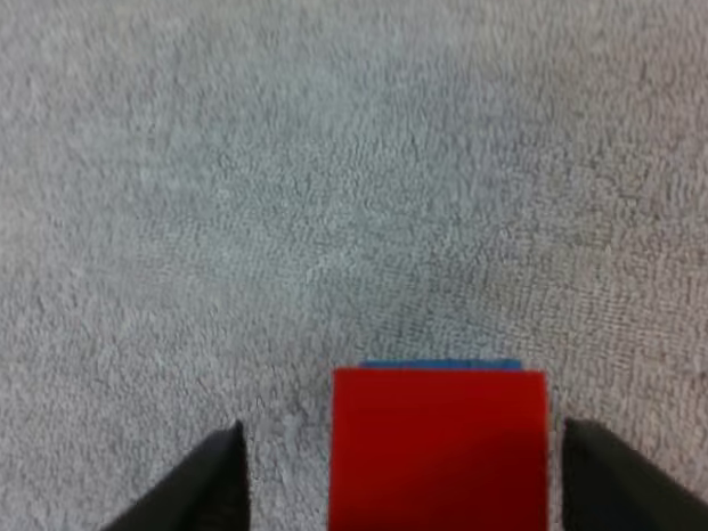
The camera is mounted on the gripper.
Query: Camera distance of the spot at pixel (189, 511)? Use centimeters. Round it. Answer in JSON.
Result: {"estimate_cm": 8}
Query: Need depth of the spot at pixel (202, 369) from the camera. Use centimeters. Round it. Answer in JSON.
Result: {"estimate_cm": 22}
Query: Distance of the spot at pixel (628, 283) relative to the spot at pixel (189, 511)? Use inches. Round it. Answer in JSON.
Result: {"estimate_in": 6}
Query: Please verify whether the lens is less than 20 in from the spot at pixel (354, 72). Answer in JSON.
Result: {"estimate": true}
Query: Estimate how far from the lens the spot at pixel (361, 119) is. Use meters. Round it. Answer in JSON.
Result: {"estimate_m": 0.23}
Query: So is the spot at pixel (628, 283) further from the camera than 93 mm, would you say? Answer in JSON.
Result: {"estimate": true}
